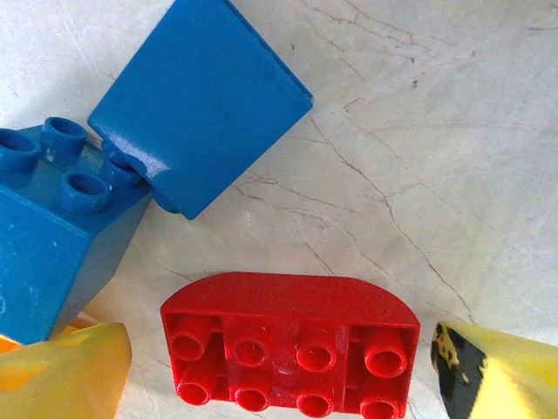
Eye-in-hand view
Input: Please report the left/right offset of the rounded red brick seen at [293, 344] from the gripper. Report lengths in millimeters. Reply in plain English.
Output: About 3 millimeters right, I think.
